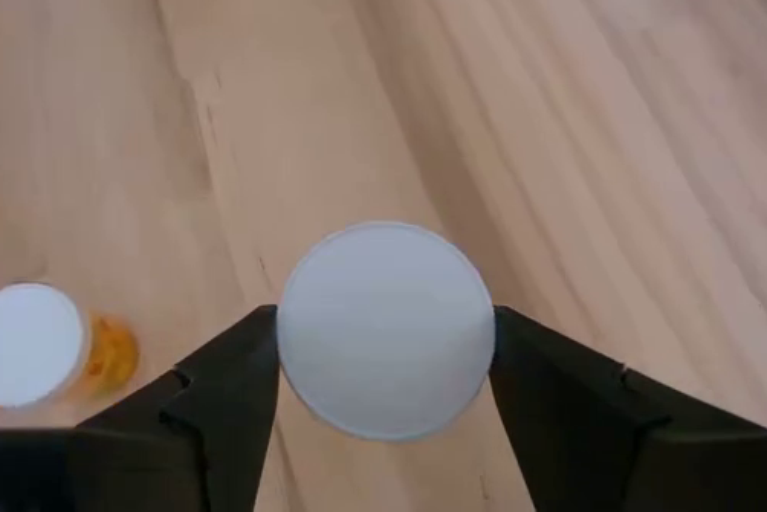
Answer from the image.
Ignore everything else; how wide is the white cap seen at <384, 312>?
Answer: 1.6 inches or so.
